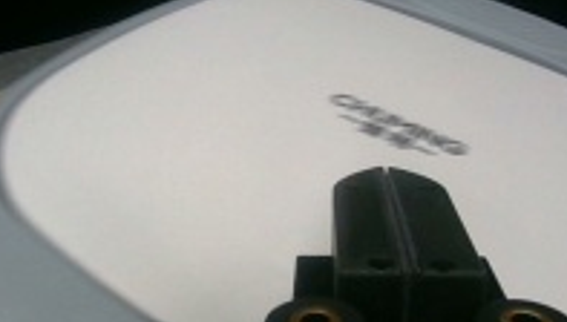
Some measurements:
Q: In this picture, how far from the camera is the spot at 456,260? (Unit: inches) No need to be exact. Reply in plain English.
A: Along the camera's viewing axis, the spot at 456,260 is 3 in out.
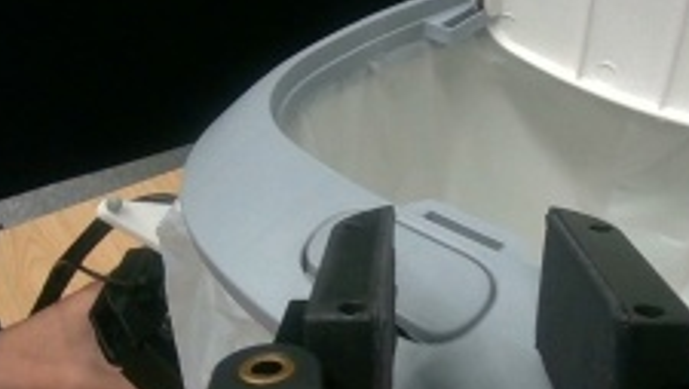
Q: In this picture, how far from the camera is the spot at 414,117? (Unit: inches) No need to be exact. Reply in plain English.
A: Along the camera's viewing axis, the spot at 414,117 is 10 in out.
